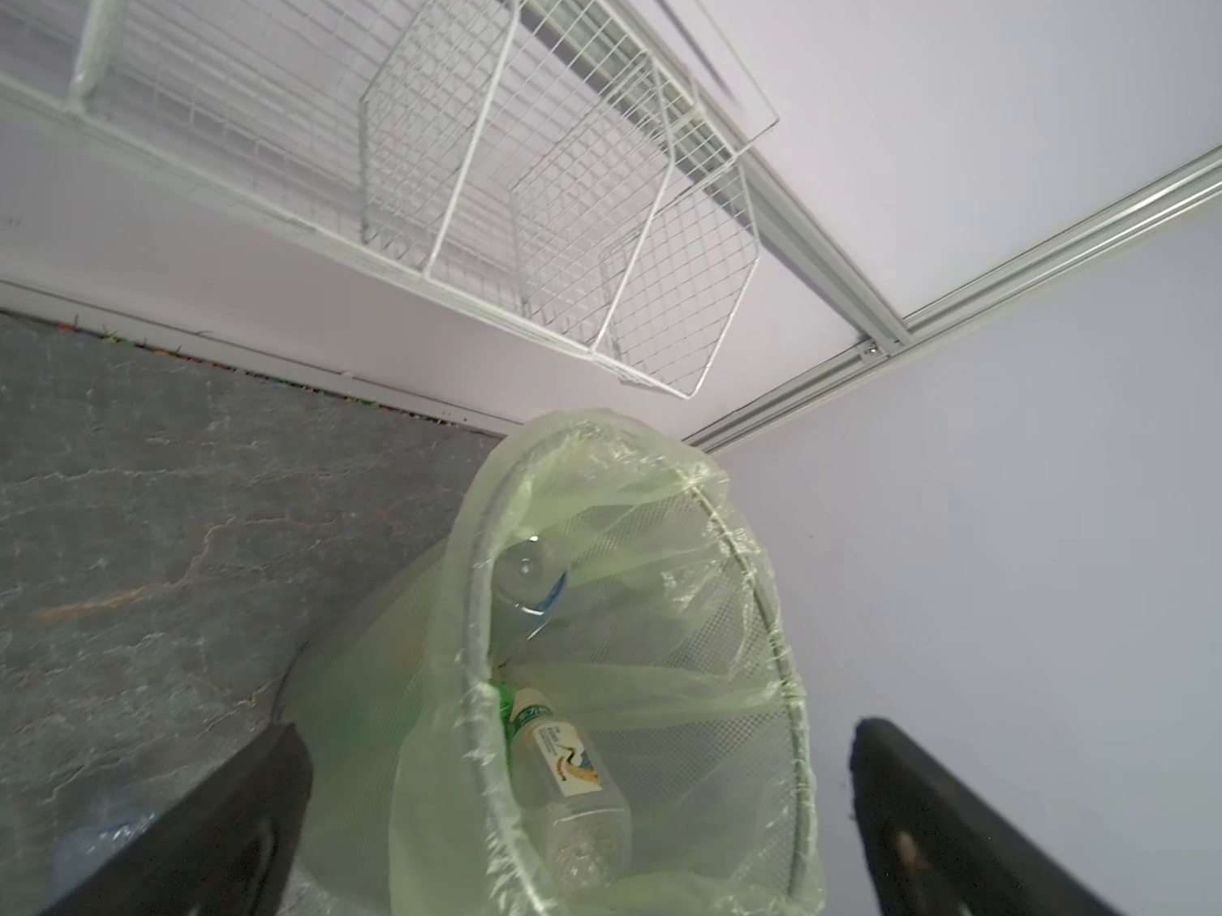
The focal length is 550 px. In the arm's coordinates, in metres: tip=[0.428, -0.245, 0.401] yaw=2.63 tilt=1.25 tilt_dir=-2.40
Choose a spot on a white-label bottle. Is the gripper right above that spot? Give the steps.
White-label bottle: pixel (563, 768)
Spot straight below the gripper: (100, 867)
Offset right in the picture ≈ 0.216 m
Offset up in the picture ≈ 0.050 m
Picture right, in the arm's axes = (cos(yaw), sin(yaw)) = (cos(2.63), sin(2.63)) = (-0.872, 0.490)
Picture up, in the arm's axes = (-sin(yaw), cos(yaw)) = (-0.490, -0.872)
Move = offset right × picture right + offset up × picture up = 0.216 × (-0.872, 0.490) + 0.050 × (-0.490, -0.872) = (-0.213, 0.062) m
Goal = tip + move = (0.428, -0.245) + (-0.213, 0.062) = (0.215, -0.183) m
Length of the move = √((-0.213)² + 0.062²) = 0.222 m
Lined up (within 0.02 m)? 0.222 ≥ 0.02, so no
